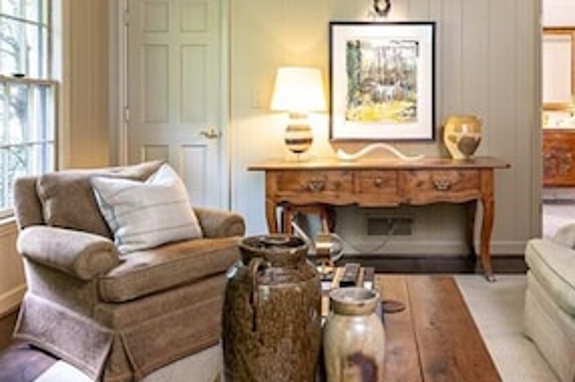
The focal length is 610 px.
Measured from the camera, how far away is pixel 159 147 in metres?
4.82

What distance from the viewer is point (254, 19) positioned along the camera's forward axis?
15.0 feet

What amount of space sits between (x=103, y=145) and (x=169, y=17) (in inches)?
42.4

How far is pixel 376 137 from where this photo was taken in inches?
177

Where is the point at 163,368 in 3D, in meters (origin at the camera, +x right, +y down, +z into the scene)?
(-0.50, 0.73, 2.83)

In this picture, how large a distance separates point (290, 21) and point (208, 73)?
75cm

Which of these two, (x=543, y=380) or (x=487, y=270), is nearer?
(x=543, y=380)

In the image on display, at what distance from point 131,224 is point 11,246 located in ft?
3.61

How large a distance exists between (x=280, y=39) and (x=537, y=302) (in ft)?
8.88

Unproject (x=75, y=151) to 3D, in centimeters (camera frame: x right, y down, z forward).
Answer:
(-140, -29, 434)

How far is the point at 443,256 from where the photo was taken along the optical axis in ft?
15.0

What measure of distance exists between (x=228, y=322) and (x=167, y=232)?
5.57ft

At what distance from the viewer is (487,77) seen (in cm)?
439

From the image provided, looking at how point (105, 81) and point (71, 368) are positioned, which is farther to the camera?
point (105, 81)

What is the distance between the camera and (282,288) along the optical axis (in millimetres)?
1360

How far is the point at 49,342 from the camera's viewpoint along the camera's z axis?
3.01m

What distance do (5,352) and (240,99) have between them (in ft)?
7.53

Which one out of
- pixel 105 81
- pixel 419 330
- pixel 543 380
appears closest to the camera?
pixel 419 330

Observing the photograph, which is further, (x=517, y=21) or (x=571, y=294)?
(x=517, y=21)

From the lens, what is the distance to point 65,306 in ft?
9.41

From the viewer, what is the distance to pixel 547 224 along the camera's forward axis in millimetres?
5961

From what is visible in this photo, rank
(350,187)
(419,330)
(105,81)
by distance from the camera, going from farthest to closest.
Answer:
(105,81) > (350,187) > (419,330)

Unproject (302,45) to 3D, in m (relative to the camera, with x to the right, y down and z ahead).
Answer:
(0.12, -1.11, 4.54)
